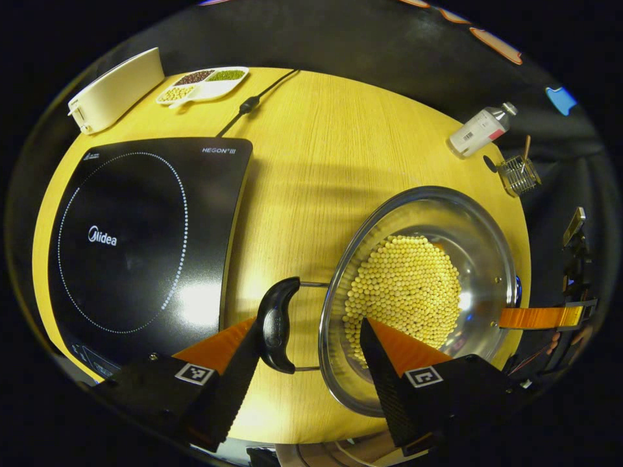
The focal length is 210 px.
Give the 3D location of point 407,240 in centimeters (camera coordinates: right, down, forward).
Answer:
(10.8, 0.9, 21.7)

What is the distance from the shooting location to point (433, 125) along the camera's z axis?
32.9 cm

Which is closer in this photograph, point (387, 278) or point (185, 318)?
point (185, 318)

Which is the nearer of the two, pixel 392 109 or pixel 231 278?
pixel 231 278

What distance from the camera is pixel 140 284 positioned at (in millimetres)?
127

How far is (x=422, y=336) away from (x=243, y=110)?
395 millimetres

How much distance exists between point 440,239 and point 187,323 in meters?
0.280

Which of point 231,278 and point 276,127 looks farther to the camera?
point 276,127

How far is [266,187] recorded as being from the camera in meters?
0.224

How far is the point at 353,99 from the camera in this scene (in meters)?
0.302

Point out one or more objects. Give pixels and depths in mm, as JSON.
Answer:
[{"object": "cooktop", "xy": [139, 246], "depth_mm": 135}]

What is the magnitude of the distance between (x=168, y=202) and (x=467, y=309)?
0.378 metres

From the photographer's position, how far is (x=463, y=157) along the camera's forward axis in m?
0.310

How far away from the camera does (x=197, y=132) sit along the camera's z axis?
0.225 meters

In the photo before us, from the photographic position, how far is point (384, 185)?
0.256 m

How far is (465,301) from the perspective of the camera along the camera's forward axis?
21.2cm

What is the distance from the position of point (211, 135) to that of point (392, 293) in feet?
1.020

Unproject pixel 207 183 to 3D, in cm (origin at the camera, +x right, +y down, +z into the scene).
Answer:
(-9.2, -5.1, 16.1)
